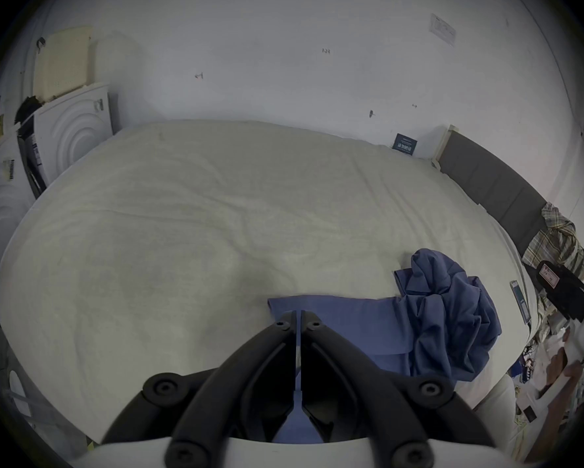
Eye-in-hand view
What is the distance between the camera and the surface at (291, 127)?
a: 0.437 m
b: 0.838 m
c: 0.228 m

b

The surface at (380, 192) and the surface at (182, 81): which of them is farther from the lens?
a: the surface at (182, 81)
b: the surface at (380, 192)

a

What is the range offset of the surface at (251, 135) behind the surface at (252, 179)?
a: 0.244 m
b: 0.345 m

a

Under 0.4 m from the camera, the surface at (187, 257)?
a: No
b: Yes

b

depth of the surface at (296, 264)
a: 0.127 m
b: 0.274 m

b

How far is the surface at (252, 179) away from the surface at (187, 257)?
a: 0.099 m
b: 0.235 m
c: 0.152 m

b

